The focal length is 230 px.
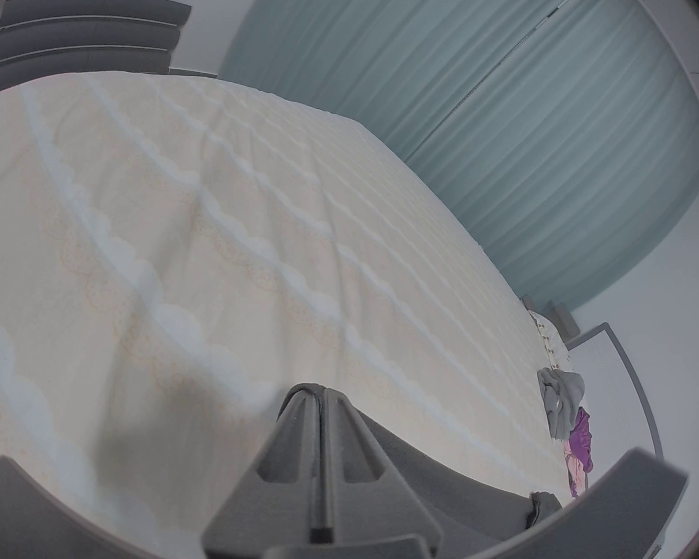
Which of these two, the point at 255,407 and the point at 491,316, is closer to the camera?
the point at 255,407

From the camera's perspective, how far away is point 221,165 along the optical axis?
0.573 ft

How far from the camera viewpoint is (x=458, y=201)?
1340 mm

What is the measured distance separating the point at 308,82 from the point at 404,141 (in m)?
0.791

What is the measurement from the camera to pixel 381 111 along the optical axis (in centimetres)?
122.4

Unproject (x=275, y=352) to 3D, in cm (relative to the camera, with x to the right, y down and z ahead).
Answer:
(-4.0, 4.0, 11.9)

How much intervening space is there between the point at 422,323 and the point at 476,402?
122 mm

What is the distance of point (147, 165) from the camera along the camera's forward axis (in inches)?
4.76

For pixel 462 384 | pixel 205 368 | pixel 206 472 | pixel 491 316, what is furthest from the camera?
pixel 491 316

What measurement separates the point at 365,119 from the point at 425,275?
4.529ft

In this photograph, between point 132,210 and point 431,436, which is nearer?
point 132,210

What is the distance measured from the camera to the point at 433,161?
127.4 centimetres

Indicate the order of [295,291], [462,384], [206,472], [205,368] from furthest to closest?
[462,384]
[295,291]
[205,368]
[206,472]

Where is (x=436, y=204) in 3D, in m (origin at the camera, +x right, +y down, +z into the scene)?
(0.341, -0.291, 0.849)

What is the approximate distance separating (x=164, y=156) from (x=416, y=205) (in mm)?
551

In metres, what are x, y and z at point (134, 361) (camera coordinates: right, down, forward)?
(-0.089, 0.035, 0.068)

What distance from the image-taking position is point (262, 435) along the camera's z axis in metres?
0.090

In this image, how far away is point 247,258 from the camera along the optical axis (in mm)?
140

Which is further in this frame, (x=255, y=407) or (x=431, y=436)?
(x=431, y=436)

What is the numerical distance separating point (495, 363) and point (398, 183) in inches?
19.08

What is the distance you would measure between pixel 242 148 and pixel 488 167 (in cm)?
146.0

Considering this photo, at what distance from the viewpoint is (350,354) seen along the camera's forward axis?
15.5 centimetres

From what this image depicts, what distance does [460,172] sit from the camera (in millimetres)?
1258
